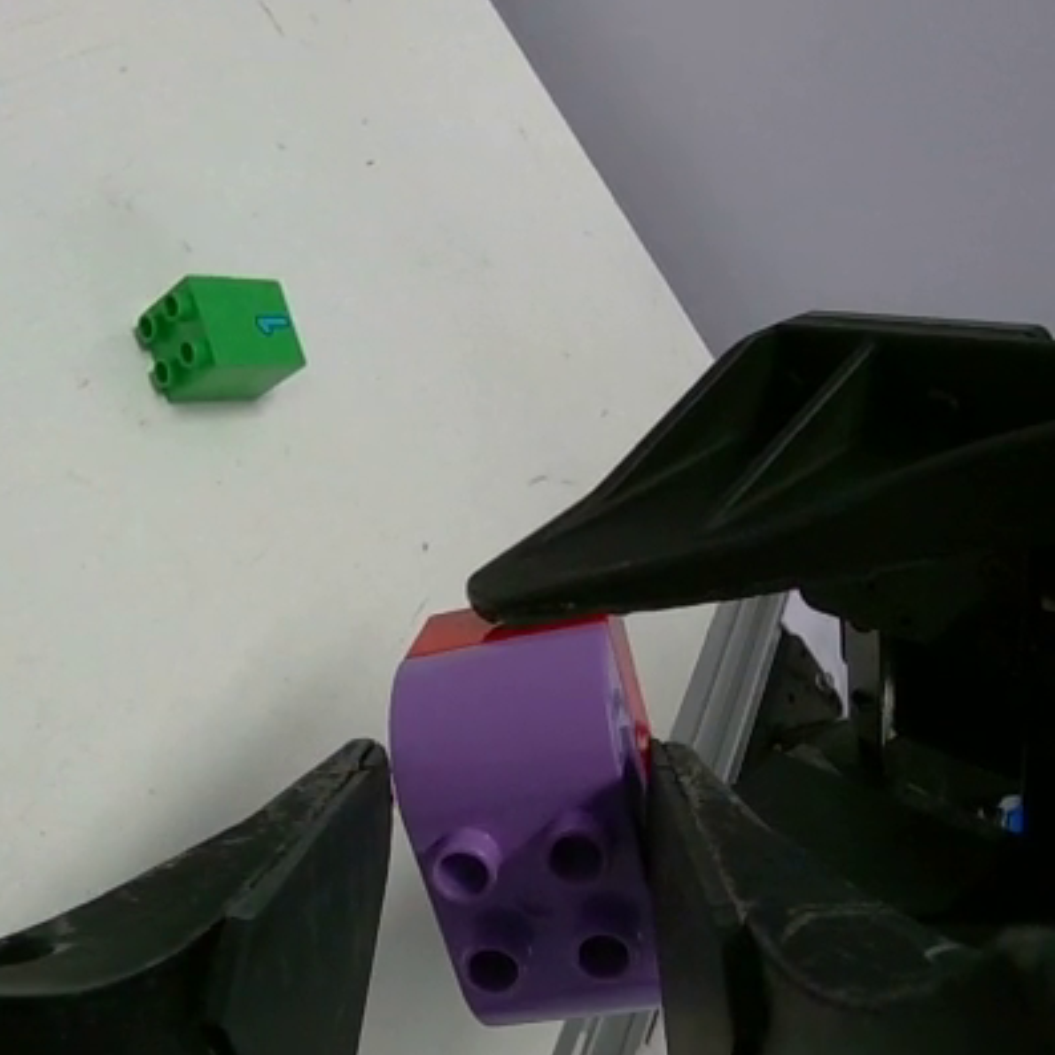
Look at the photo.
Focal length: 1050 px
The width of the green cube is 0.05 metres.
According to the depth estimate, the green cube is 0.34 metres from the camera.
